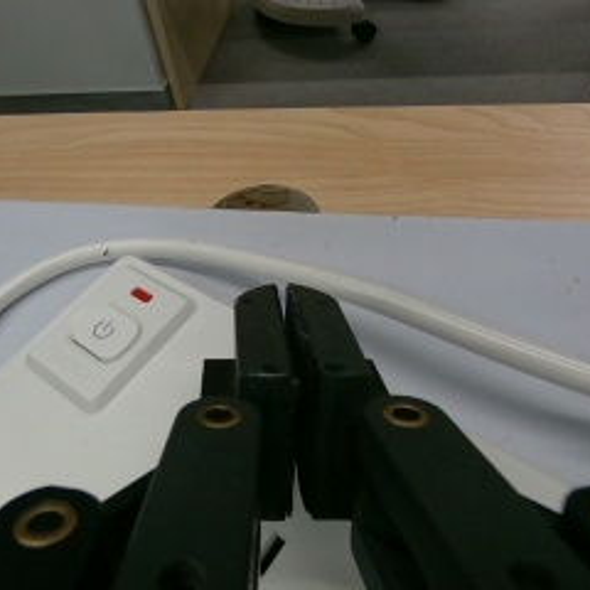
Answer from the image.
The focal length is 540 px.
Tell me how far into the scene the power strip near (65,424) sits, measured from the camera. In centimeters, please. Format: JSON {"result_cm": 12.2}
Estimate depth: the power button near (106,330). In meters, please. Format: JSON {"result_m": 0.135}
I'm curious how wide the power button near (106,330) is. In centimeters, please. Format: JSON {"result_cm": 1.3}
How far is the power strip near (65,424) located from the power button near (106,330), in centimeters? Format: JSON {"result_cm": 2.5}
